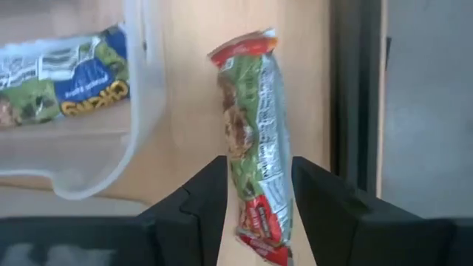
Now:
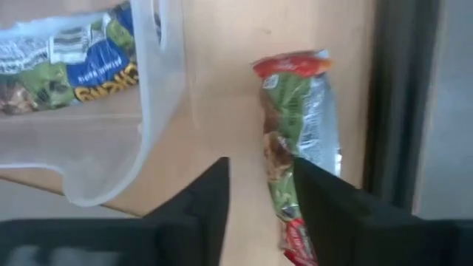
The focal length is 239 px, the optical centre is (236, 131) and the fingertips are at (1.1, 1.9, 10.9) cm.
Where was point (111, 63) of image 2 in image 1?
[98, 80]
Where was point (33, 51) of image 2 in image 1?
[21, 69]
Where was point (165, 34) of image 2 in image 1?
[149, 54]
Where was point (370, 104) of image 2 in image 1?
[332, 117]
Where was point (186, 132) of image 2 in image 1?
[165, 145]
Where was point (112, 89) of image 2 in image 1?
[98, 103]
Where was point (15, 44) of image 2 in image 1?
[2, 63]
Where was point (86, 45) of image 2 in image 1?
[74, 64]
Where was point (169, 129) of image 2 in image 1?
[150, 142]
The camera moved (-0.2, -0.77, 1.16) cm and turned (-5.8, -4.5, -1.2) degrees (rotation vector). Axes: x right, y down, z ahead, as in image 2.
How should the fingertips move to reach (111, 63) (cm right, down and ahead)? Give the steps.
In image 1: (98, 80)
Lens distortion: small
With the camera's turn undone = (98, 80) rotated by (5.8, 4.5, 1.2) degrees = (120, 54)
Shift in x = 120 - 111 = 9 px, too small to triangulate
Depth ≈ 10.6 cm
Right of the camera = (x - centre x) · depth / focal length = (111 - 236) · 10.6 / 239 = -5.5 cm
Down from the camera = (y - centre y) · depth / focal length = (63 - 131) · 10.6 / 239 = -3.0 cm
Offset = (right, down, depth) - fingertips = (-5.5, -3.0, 10.6) - (1.1, 1.9, 10.9) = (-6.6, -4.9, -0.3) cm
Is that point where the fingertips would close? no
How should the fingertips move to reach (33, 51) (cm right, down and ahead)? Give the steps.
In image 1: (21, 69)
Lens distortion: small
With the camera's turn undone = (21, 69) rotated by (5.8, 4.5, 1.2) degrees = (48, 43)
Shift in x = 48 - 33 = 15 px
Pixels from centre = 48 - 236 = -188 px
Depth = (focal length · move right - pixels from centre · move ahead) / shift = (239 · (-0.2) - (-188) · 1.16) / 15 = (-47.8 - (-218.08)) / 15 = 170.28 / 15 = 11.4 cm
Right of the camera = (x - centre x) · depth / focal length = (33 - 236) · 11.4 / 239 = -9.7 cm
Down from the camera = (y - centre y) · depth / focal length = (51 - 131) · 11.4 / 239 = -3.8 cm
Offset = (right, down, depth) - fingertips = (-9.7, -3.8, 11.4) - (1.1, 1.9, 10.9) = (-10.8, -5.7, 0.5) cm
Is that point where the fingertips would close? no
